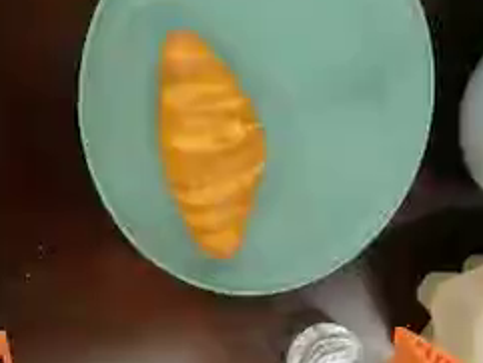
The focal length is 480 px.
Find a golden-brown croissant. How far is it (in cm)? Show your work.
Position in the image: (211, 147)
Endpoints: (211, 49), (211, 255)
Size in the image = 255 − 49 = 206 px
Actual size ≈ 12.7 cm
Depth = focal length × actual size ÷ size in the image = 480 × 12.7 ÷ 206 = 29.6 cm
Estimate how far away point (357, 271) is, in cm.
39.5
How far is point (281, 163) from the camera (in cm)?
33.9
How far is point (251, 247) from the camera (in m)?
0.346
